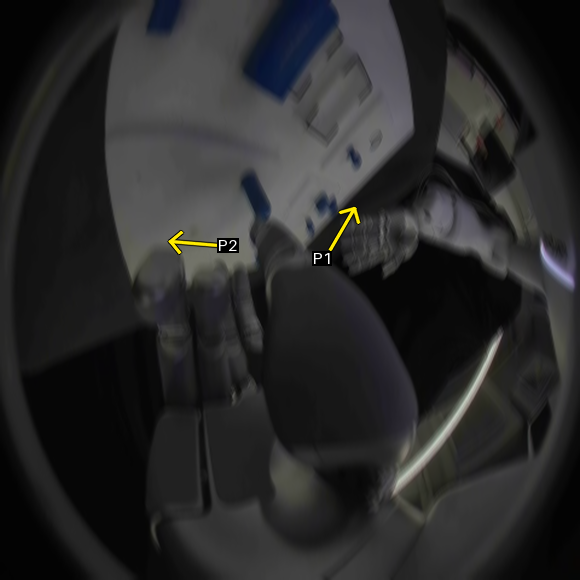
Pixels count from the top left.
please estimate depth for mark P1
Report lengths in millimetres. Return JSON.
{"result_mm": 399}
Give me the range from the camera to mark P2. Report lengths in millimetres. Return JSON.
{"result_mm": 143}
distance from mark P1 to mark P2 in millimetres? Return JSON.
{"result_mm": 424}
